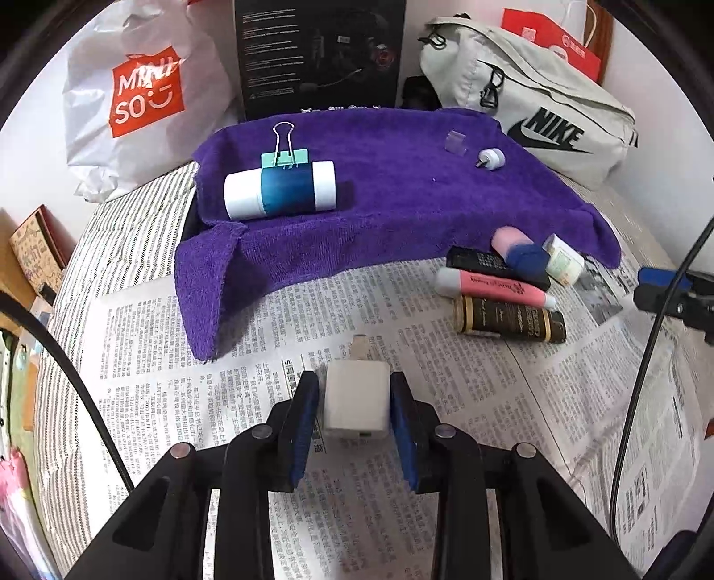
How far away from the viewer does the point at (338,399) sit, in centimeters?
9.9 centimeters.
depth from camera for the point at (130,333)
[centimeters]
13.2 centimeters.
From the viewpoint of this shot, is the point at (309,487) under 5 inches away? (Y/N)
Y.
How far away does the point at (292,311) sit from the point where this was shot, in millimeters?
149 millimeters.
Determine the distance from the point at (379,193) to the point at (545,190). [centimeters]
18.3 centimeters.
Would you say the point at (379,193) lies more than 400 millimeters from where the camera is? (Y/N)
N.
